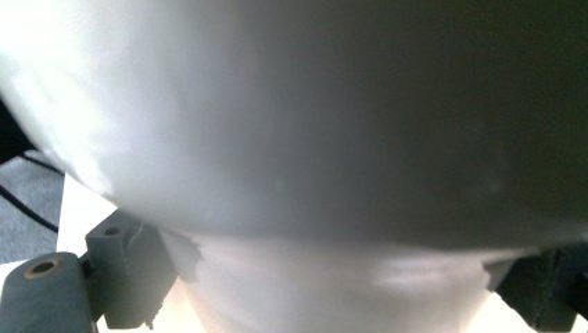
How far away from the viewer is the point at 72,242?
0.714 feet

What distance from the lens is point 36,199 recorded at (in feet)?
4.33

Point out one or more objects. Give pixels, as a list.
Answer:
- tumbler [298,139]
